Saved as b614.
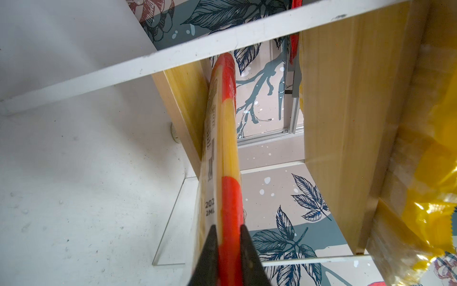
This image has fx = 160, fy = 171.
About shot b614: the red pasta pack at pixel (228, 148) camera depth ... 4.4 inches
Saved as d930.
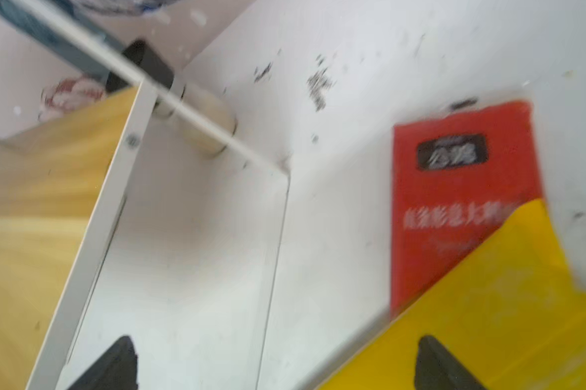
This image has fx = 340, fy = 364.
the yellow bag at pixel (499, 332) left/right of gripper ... Right
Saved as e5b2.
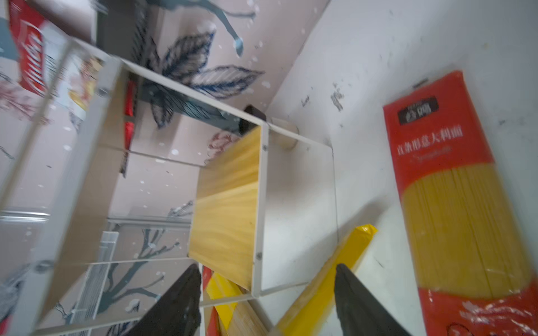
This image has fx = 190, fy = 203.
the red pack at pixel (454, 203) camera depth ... 7.4 inches
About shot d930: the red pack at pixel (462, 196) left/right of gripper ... Right
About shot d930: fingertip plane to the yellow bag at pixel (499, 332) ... 1.5 inches
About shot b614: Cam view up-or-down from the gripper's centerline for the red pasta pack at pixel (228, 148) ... Up
